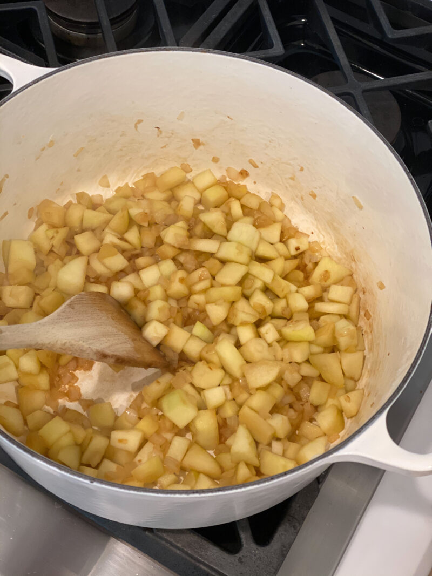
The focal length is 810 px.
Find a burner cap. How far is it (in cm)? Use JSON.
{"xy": [373, 100], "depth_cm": 59.2}
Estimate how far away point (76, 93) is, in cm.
53.8
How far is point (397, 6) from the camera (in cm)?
60.3
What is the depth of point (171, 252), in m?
0.592
